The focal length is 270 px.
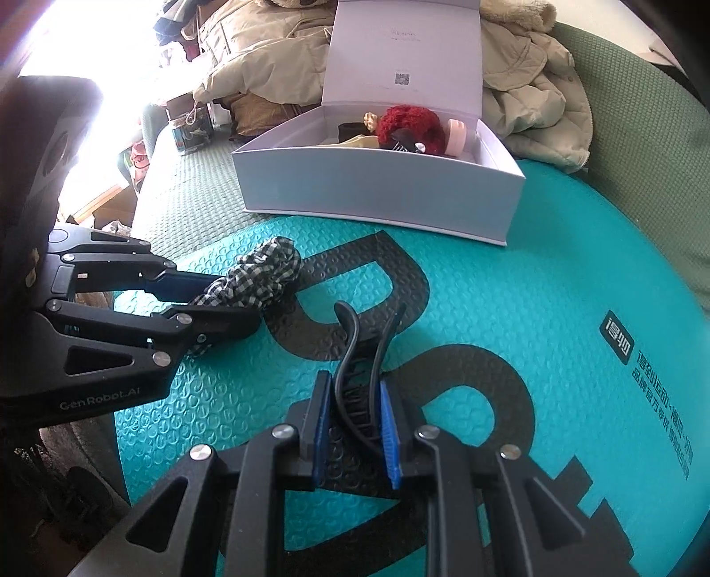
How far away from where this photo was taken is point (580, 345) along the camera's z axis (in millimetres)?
135

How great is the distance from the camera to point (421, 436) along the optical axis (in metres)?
0.073

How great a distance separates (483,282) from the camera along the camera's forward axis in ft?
0.551

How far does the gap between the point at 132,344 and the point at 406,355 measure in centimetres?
13.0

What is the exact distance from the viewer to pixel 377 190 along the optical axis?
0.601ft

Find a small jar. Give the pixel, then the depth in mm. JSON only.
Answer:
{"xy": [191, 129], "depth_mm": 361}

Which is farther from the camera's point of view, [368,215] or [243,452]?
[368,215]

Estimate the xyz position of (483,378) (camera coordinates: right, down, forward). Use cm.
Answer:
(6.9, 3.8, 12.9)

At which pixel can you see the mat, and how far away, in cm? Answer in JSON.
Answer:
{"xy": [555, 284], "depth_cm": 16.6}

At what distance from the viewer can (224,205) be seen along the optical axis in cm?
24.6

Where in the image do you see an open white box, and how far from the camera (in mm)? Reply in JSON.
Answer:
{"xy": [382, 182], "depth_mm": 177}

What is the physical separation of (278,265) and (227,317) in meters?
0.043

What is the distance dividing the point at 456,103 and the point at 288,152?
26.8cm

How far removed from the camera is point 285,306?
0.161 m

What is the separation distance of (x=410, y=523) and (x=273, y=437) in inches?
2.97

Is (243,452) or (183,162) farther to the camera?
(183,162)

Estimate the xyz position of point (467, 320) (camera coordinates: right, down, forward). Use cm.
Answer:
(6.8, 0.8, 15.1)

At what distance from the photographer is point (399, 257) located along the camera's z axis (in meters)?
0.184

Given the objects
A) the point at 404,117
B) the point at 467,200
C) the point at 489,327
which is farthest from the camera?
the point at 404,117

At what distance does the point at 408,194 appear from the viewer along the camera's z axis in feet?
0.589
